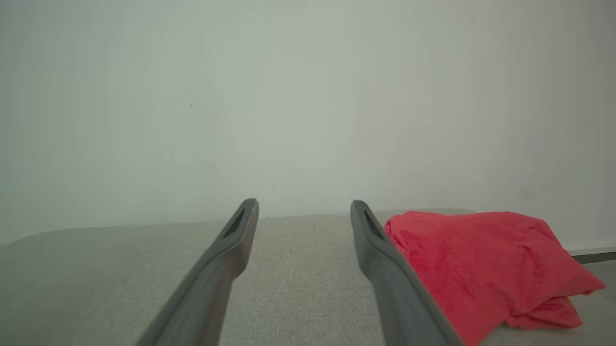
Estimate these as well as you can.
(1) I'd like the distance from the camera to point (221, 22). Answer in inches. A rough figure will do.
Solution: 22
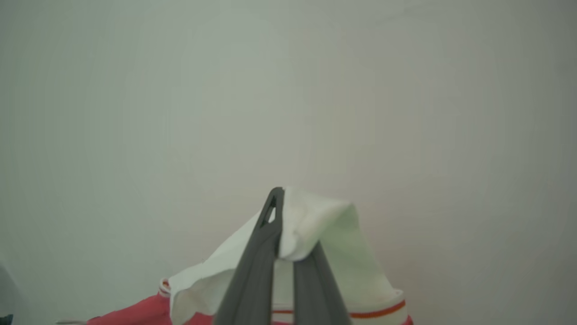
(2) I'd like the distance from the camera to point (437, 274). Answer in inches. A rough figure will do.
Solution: 12
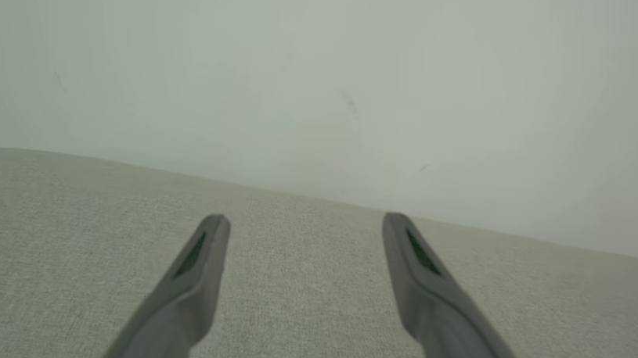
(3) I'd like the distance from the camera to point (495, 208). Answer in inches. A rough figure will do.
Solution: 29
